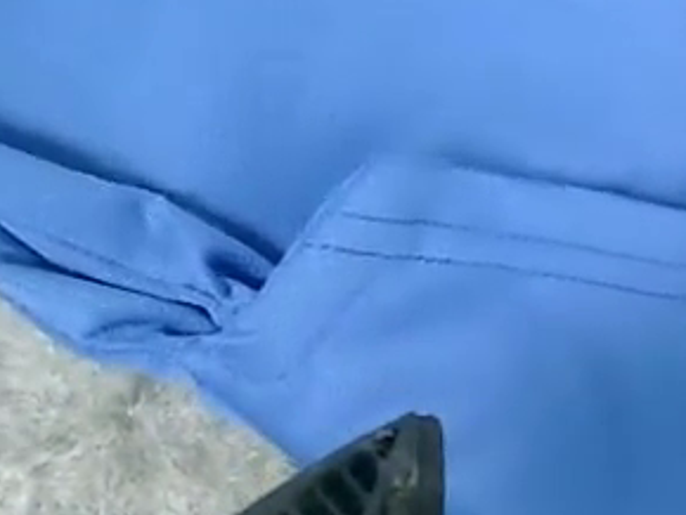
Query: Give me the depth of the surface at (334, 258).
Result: ~18.6 cm
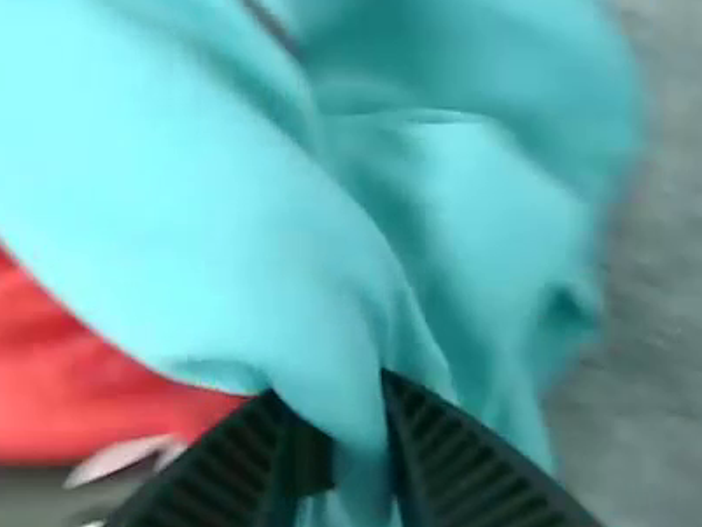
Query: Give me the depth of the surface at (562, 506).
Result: ~9.4 cm
